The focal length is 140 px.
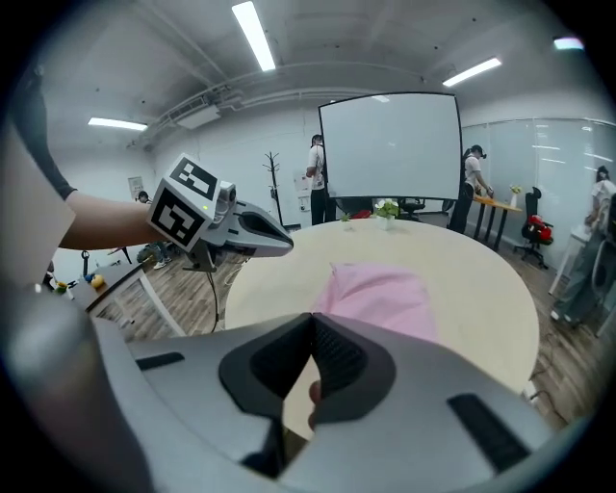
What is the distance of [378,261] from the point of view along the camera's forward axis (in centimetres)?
43.3

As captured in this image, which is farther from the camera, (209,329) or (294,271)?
(209,329)

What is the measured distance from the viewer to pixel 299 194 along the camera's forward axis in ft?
9.75

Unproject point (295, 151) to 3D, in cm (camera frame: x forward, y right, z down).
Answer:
(278.8, -38.5, -194.1)

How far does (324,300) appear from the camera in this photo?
0.30 meters

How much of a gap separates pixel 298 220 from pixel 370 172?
233.0 cm

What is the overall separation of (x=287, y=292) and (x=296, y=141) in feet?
10.81

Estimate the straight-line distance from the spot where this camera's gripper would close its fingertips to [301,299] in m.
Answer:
0.23

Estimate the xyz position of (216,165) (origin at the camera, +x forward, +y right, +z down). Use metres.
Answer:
(2.825, -2.303, -1.839)

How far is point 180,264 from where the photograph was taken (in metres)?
2.27

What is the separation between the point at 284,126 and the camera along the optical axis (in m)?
2.59

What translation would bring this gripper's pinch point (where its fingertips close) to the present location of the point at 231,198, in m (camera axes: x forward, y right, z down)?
(0.075, -0.106, -0.114)

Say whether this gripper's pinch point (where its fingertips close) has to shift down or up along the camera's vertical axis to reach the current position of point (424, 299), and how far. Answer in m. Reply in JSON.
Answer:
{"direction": "down", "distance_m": 0.067}

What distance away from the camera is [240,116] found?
2439mm

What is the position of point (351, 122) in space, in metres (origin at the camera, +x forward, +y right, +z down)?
(1.003, 0.329, -1.018)

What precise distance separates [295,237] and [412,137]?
1196 millimetres

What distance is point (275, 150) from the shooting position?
2.77 metres

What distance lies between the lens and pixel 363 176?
3.847ft

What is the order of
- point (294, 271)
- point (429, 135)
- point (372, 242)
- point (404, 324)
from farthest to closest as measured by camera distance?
point (429, 135) > point (372, 242) > point (294, 271) > point (404, 324)

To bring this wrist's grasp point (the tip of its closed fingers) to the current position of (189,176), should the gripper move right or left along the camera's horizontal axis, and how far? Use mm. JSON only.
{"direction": "left", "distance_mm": 124}

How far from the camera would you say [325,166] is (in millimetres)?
1263

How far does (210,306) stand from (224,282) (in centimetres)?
42.8

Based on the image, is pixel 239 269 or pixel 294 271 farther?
pixel 239 269

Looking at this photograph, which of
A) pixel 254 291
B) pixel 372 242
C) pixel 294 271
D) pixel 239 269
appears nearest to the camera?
pixel 254 291

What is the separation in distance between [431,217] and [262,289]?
4.37 meters

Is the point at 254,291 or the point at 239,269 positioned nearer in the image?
the point at 254,291

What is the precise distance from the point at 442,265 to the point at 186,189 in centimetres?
58.6
